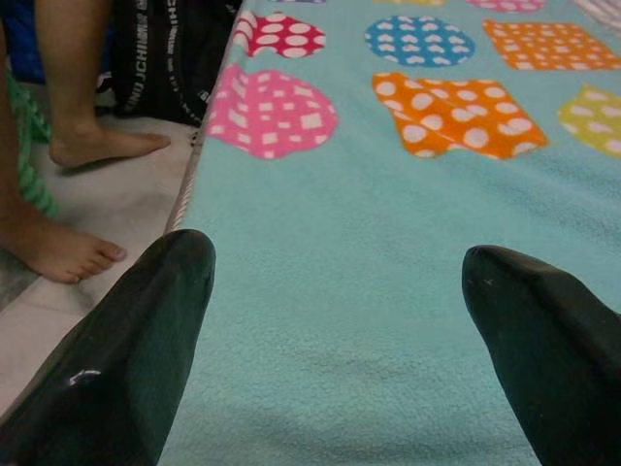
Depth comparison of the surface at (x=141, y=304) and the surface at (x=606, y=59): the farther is the surface at (x=606, y=59).
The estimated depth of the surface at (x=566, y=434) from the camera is 6.5 centimeters.
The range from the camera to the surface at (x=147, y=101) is 100.3 centimeters.
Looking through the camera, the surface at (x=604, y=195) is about 29.0 centimeters away.
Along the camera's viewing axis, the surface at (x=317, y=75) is 40.3 centimeters out.
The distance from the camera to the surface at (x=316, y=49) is 44.6 centimeters.
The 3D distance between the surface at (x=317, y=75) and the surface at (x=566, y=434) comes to 39.2 centimeters.
